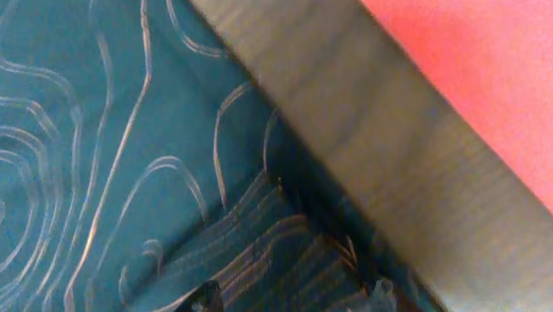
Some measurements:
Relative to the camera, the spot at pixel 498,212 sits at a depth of 11.8 centimeters.
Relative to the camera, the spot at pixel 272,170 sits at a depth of 14.3 centimeters.
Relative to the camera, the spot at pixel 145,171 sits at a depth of 16.2 centimeters.
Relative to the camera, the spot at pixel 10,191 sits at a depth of 18.6 centimeters.
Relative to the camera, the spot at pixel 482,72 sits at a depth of 11.9 centimeters.
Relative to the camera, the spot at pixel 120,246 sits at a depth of 16.4 centimeters.
